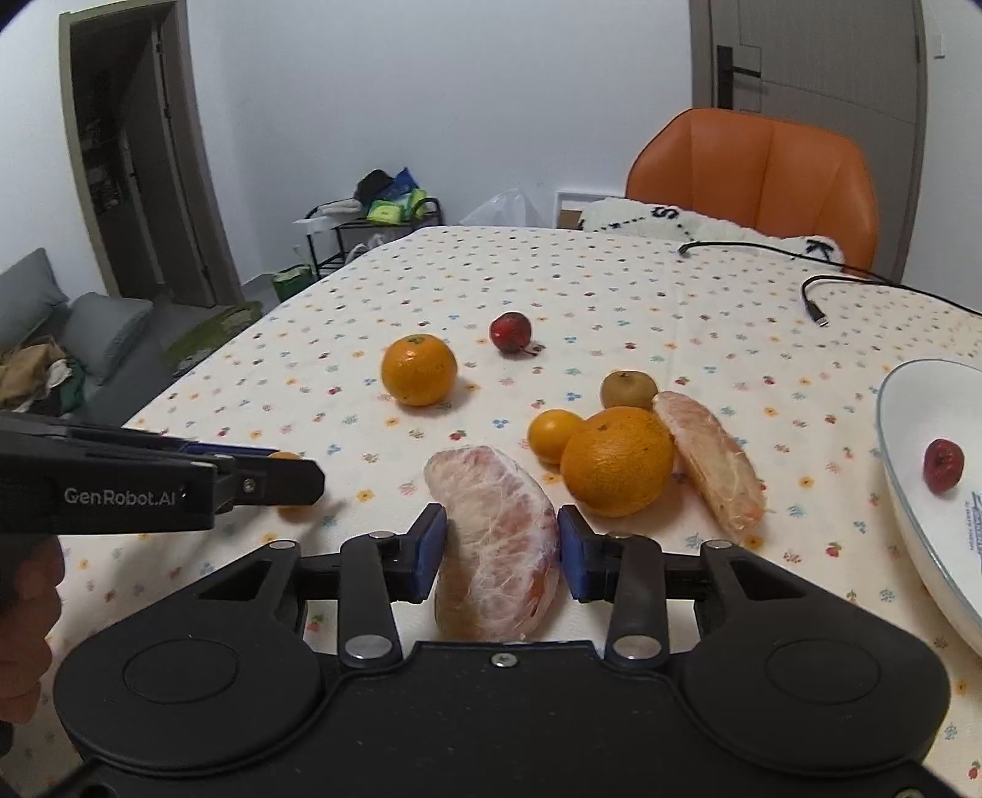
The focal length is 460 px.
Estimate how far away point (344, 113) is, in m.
1.693
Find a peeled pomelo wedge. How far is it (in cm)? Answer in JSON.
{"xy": [499, 572], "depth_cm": 12.2}
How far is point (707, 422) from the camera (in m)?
0.173
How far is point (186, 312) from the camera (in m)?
2.479
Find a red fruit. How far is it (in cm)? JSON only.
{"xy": [509, 333], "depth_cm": 26.6}
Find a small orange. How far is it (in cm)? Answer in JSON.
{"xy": [417, 364], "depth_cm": 22.7}
